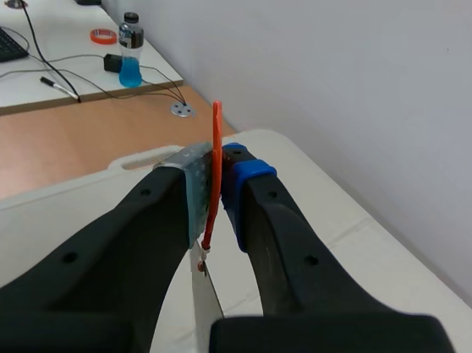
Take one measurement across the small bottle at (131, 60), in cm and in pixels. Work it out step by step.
True size ≈ 22.2 cm
Endpoints: (131, 13), (131, 87)
Size in pixels = 87 - 13 = 74 px
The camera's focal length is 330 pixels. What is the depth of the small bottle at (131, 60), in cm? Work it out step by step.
Depth = focal length × true size / size in pixels = 330 × 22.2 / 74 = 99.0 cm
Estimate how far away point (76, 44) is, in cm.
113.0
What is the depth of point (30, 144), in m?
0.774
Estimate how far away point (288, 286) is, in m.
0.061
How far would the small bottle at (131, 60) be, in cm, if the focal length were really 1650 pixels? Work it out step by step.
Depth = focal length × true size / size in pixels = 1650 × 22.2 / 74 = 495.0 cm
